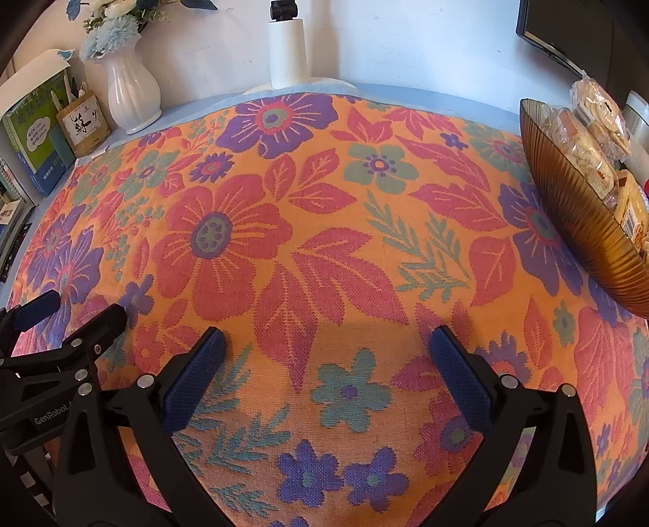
How do the surface at (x=130, y=128) and the surface at (x=228, y=253) compare, which is closer to the camera? Format: JSON Answer: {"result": "surface at (x=228, y=253)"}
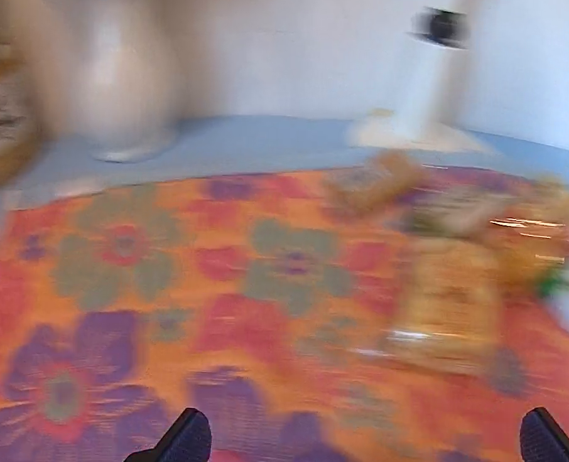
How do the surface at (x=564, y=452) and the surface at (x=348, y=366) compare, which is closer to the camera? Format: JSON Answer: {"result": "surface at (x=564, y=452)"}
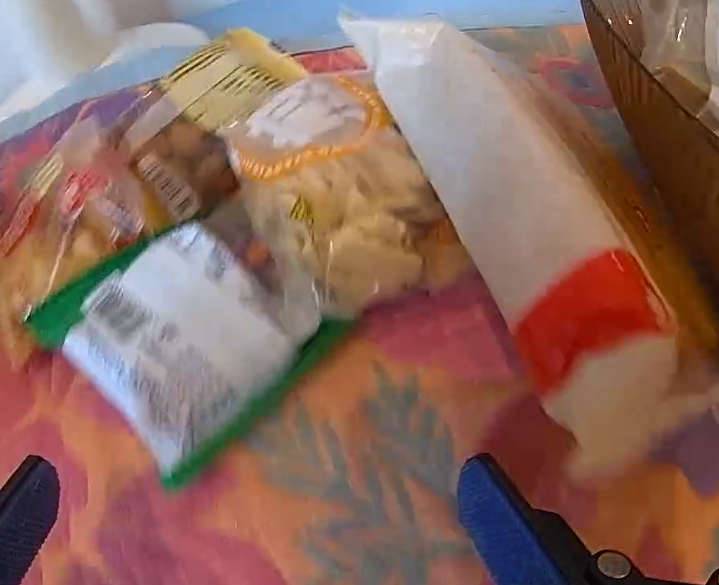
How do the surface at (x=142, y=136) and the surface at (x=77, y=480) compare, which is closer to the camera? Format: JSON Answer: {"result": "surface at (x=77, y=480)"}
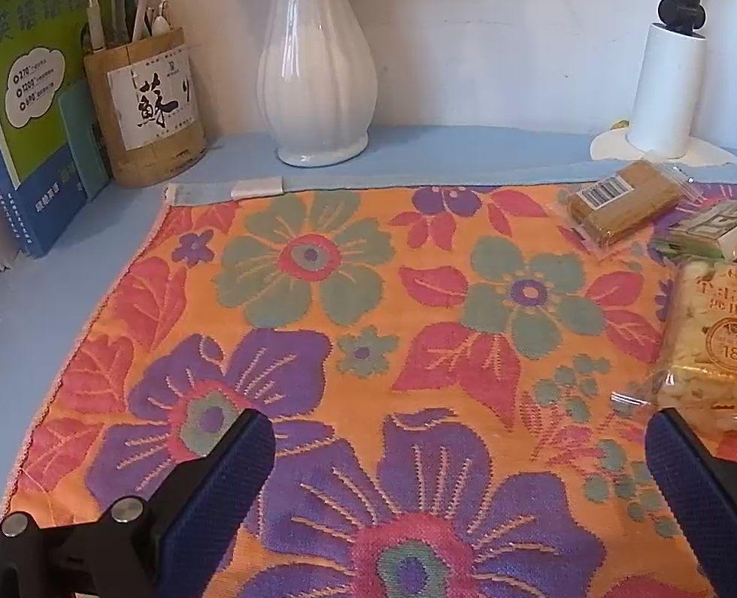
How do the surface at (x=173, y=371) and the surface at (x=274, y=566) compare, which is closer to the camera? Format: JSON Answer: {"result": "surface at (x=274, y=566)"}
